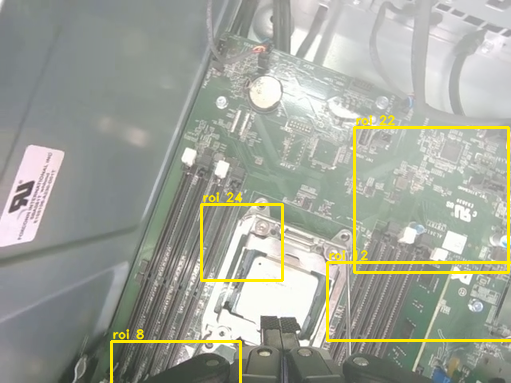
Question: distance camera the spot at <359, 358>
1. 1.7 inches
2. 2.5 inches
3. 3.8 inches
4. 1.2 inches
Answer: 3

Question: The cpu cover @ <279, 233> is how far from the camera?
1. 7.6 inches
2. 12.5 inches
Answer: 1

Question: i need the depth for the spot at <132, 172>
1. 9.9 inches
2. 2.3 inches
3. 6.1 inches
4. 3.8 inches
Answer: 3

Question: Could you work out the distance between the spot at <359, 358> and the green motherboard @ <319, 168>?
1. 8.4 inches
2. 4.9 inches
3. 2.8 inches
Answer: 2

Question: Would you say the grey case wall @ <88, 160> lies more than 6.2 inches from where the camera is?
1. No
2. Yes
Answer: 1

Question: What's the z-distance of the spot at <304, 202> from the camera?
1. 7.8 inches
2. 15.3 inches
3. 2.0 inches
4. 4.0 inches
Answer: 1

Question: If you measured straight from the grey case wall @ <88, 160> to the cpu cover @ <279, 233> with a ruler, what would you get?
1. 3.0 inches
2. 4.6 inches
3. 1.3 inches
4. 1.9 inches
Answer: 2

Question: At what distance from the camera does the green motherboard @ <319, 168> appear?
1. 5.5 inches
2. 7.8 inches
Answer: 2

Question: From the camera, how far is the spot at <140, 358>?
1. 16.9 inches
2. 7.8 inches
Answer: 2

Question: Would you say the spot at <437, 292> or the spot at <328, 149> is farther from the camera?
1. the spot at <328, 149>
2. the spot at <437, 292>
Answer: 1

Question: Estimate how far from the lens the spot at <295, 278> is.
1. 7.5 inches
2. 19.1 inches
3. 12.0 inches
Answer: 1

